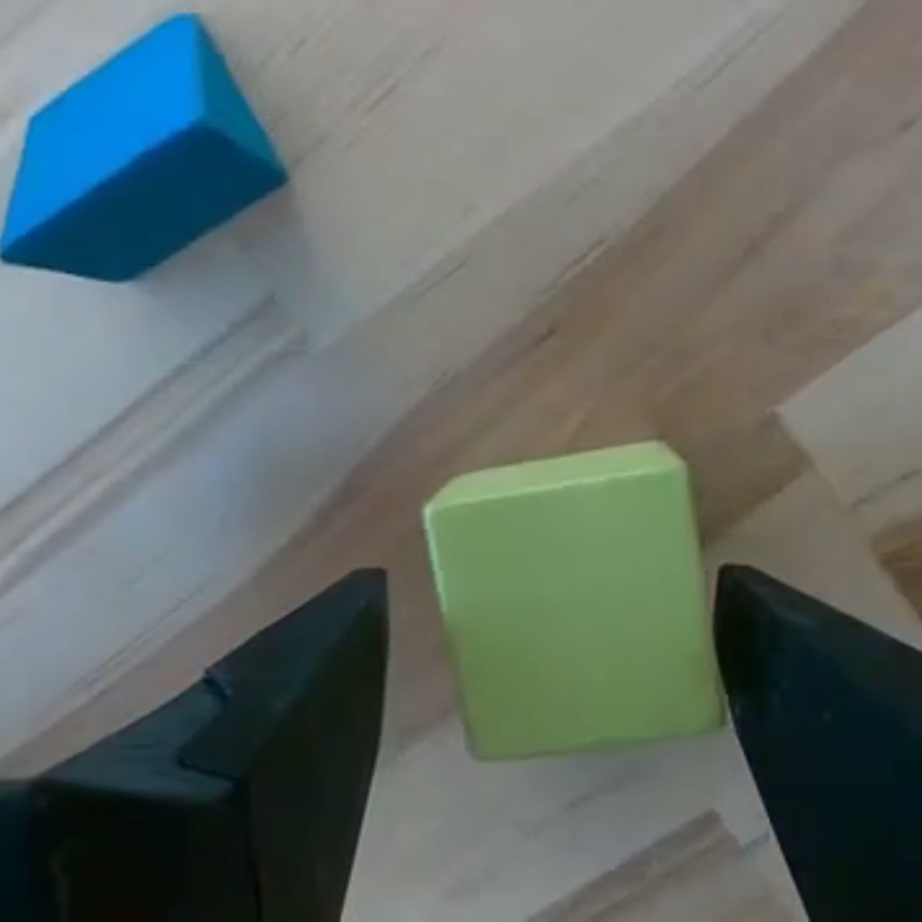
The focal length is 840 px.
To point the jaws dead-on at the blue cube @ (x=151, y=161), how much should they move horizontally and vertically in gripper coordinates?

Left: 1.9 in, then up: 2.2 in

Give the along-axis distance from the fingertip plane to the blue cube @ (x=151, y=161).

Approx. 0.2 in

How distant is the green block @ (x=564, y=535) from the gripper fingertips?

Approx. 0.8 in

